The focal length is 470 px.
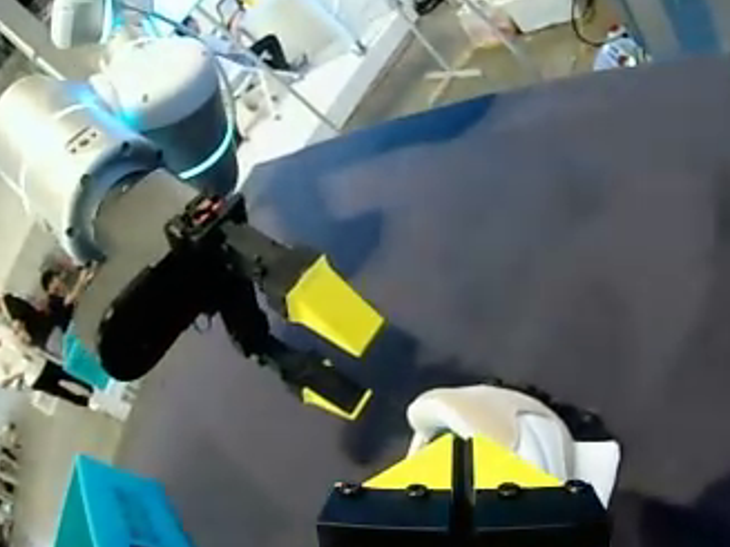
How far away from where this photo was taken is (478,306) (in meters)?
0.370

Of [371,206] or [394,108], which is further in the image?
[394,108]

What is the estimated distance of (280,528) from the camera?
15.96 inches

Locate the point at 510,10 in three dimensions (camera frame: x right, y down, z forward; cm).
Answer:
(65.5, -129.3, 197.0)

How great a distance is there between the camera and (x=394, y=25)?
3033mm

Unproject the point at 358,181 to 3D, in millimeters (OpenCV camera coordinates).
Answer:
(-11, -123, 633)

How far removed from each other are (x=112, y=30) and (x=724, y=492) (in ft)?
2.531

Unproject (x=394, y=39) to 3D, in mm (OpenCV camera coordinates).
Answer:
(146, -1642, 3039)

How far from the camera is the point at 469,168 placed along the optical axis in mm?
470

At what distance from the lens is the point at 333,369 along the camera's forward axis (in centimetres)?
28.7

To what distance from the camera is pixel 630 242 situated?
293 mm

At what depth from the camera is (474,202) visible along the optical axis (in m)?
0.438

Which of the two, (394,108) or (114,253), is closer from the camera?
(114,253)

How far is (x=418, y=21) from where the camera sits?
3.167 m

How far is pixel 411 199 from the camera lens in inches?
20.30

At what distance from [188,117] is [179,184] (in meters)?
0.117

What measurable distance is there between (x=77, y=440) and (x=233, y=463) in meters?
4.526

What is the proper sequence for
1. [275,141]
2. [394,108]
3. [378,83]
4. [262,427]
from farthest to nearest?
[275,141], [378,83], [394,108], [262,427]

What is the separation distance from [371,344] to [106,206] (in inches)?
10.53

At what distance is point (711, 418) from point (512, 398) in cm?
11.9

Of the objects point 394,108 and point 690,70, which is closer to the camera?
point 690,70

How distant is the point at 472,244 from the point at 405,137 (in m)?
0.254

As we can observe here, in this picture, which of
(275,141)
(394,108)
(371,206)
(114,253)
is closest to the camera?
(114,253)
